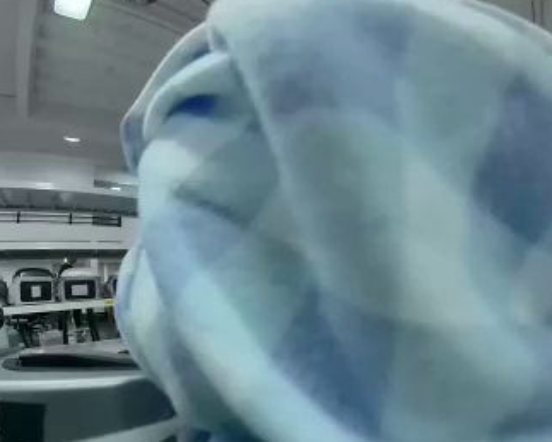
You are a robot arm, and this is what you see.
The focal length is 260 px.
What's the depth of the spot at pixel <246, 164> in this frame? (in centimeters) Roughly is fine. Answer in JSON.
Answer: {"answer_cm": 7}
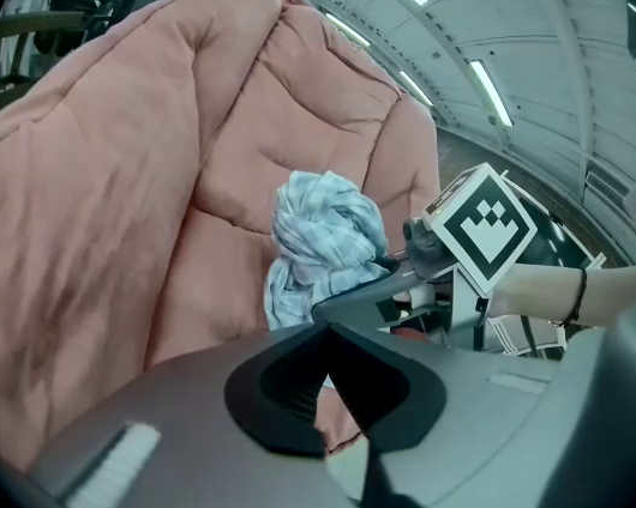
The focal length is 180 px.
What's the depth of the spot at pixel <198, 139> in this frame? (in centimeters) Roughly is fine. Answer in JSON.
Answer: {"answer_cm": 19}
